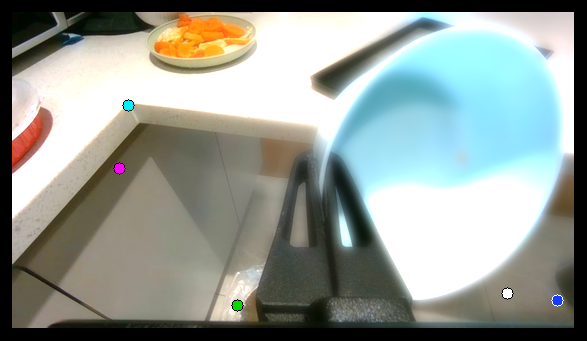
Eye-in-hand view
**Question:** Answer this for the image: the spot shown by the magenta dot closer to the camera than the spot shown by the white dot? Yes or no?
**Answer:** yes

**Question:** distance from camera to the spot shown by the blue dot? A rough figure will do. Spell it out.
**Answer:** one hundred two centimetres

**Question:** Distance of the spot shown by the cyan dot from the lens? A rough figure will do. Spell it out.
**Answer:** forty-three centimetres

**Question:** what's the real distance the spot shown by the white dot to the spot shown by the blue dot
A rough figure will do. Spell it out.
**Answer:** seventeen centimetres

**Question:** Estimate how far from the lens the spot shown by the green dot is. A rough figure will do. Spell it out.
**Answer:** seventy-two centimetres

